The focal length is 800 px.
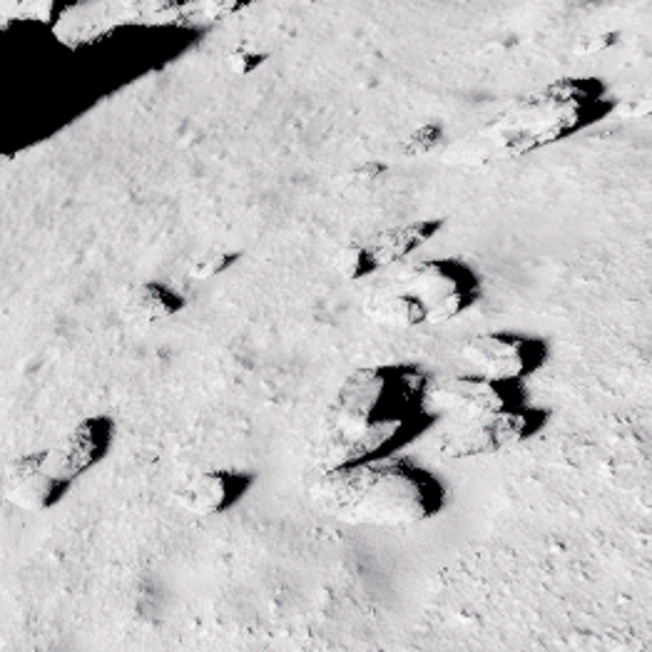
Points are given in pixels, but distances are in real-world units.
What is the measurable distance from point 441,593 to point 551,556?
0.84 m

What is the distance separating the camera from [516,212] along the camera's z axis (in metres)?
10.2

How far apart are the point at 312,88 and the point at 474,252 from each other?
23.6 feet

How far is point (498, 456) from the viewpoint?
695 cm

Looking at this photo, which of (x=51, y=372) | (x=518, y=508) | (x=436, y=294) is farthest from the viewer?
(x=51, y=372)

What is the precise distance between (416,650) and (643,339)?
3673mm

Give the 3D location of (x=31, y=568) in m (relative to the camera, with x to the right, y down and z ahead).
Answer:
(-3.02, 2.46, 7.55)

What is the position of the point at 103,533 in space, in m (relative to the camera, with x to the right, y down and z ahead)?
(-2.27, 2.10, 7.66)

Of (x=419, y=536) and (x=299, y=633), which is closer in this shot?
(x=299, y=633)

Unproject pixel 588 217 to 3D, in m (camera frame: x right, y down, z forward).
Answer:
(2.79, -1.05, 9.60)

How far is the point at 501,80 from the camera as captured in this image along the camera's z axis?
13.6 metres

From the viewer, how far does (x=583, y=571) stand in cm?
576

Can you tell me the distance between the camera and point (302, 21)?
18.2 meters

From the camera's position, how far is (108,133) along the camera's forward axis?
1722 centimetres

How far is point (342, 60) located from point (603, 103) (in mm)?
5863

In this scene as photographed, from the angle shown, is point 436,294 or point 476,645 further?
point 436,294

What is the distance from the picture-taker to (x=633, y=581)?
5.58 m

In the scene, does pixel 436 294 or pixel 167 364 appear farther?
pixel 167 364

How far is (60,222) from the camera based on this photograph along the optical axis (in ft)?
47.9

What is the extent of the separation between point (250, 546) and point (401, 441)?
5.60 ft

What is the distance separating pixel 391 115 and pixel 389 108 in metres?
0.35

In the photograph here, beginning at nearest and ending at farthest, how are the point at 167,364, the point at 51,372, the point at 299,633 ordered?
the point at 299,633 < the point at 167,364 < the point at 51,372

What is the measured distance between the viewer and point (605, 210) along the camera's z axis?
962 centimetres
